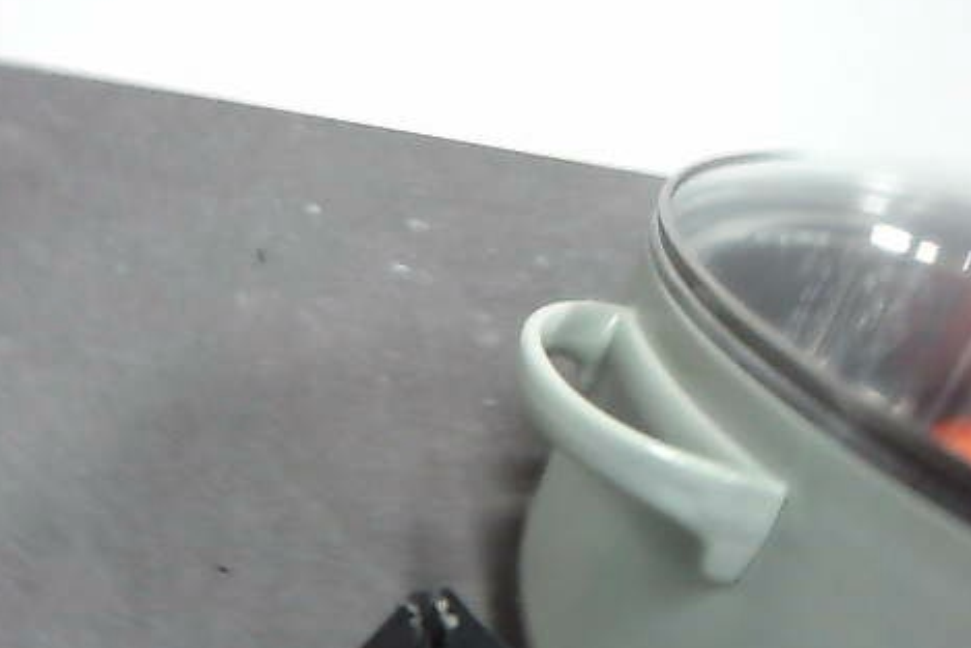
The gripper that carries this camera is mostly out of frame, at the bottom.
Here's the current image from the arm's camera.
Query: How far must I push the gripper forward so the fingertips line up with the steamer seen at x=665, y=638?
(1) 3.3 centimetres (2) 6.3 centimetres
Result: (2)
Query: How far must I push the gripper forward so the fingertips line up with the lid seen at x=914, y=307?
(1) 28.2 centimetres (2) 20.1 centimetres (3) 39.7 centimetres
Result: (2)
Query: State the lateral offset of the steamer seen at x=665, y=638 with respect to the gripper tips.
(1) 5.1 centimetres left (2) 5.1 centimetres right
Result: (2)
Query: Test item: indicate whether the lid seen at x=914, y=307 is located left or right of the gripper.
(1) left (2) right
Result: (2)
